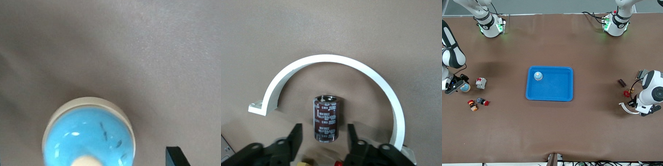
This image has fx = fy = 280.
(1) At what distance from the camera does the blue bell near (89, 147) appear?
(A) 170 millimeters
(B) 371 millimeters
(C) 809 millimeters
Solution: A
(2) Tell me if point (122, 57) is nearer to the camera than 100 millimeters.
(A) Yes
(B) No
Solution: B
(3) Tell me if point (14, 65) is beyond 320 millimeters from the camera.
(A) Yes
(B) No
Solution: B
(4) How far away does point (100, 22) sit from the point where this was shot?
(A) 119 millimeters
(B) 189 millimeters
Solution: B
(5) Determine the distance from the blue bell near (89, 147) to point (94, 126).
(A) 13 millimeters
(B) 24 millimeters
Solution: A
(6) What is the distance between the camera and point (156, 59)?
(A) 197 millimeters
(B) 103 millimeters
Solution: A
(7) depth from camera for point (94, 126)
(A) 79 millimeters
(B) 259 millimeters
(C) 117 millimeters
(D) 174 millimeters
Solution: D
